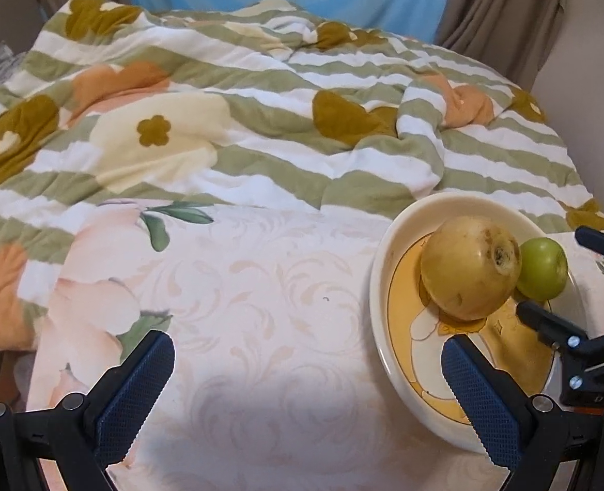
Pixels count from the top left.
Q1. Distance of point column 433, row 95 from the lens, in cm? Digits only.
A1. 61.4

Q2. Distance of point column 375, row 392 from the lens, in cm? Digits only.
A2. 18.4

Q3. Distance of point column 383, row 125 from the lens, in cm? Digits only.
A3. 55.6

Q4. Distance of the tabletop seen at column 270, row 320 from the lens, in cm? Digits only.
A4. 20.4

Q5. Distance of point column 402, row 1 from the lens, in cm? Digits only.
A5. 98.5

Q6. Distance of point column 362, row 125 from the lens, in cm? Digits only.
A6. 55.6

